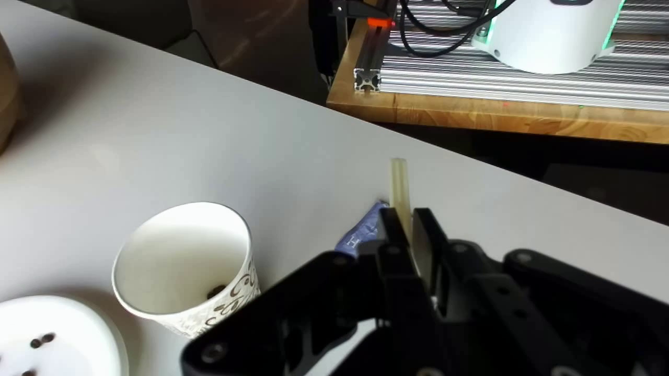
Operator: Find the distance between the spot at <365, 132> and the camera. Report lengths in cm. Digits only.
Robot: 48.5
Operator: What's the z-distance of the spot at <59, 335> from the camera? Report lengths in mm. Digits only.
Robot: 335
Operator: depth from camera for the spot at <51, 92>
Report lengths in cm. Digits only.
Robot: 59.1
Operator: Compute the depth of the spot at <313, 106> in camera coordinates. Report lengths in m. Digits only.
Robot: 0.526
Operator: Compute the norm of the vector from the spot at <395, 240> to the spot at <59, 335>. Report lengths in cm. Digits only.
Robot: 34.7
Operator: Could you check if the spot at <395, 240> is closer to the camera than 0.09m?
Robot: no
